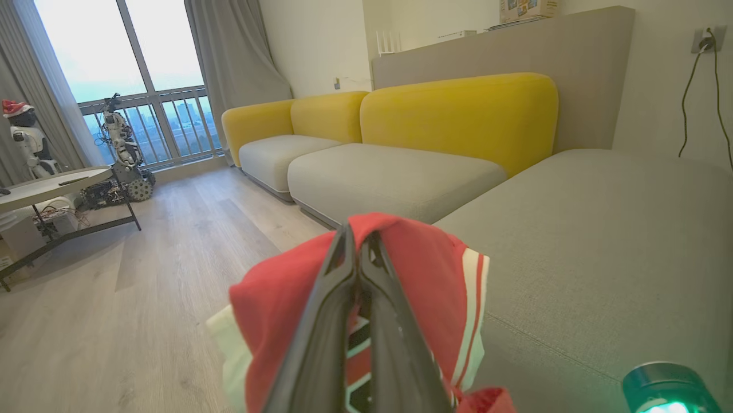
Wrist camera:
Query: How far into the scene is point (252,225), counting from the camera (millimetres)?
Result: I'd say 1759 mm.
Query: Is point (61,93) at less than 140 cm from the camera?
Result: nope
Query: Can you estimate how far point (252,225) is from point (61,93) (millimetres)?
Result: They're about 2473 mm apart.
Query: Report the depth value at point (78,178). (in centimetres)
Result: I'd say 156.9 cm.
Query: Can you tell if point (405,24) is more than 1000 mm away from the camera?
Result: yep
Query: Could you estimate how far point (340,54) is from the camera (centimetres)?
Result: The depth is 243.4 cm.
